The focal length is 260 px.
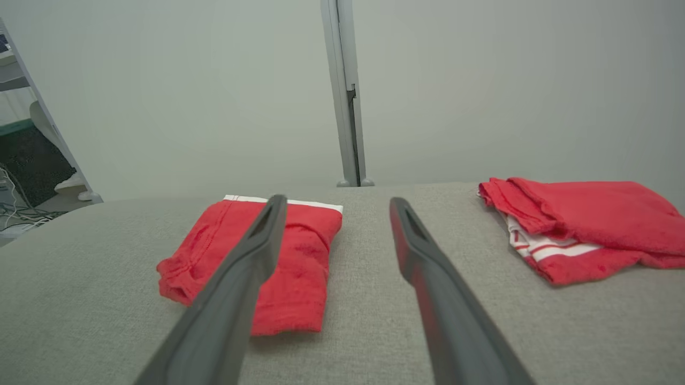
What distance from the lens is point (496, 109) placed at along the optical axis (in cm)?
62.2

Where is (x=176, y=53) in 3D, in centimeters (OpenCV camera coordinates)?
(-43.6, -36.4, 68.7)

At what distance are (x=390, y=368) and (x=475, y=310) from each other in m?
0.157

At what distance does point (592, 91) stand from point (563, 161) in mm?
170

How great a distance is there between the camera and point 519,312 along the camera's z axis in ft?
0.686

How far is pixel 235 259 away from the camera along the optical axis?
7.6 centimetres

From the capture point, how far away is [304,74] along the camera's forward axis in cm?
66.1

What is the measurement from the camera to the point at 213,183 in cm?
87.0

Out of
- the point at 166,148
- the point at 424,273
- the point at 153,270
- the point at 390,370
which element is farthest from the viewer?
the point at 166,148

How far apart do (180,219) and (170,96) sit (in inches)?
19.97

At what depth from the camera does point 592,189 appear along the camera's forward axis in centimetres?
31.5

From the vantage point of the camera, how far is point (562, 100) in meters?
0.588

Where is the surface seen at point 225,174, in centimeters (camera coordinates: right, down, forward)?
(-36.9, -4.9, 84.4)

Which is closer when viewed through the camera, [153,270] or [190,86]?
[153,270]

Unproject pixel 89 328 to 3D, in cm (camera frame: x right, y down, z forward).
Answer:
(-24.4, 13.5, 24.4)

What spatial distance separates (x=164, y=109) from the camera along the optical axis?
772 millimetres

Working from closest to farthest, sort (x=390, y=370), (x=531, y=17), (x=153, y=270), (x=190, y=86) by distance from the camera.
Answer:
(x=390, y=370), (x=153, y=270), (x=531, y=17), (x=190, y=86)

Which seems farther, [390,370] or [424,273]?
[390,370]

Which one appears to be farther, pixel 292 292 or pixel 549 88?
pixel 549 88

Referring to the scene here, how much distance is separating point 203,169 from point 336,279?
29.56 inches

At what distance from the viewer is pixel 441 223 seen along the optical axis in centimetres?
32.6

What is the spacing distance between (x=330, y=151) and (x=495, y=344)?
2.326 ft

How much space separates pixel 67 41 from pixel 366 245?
1.045m
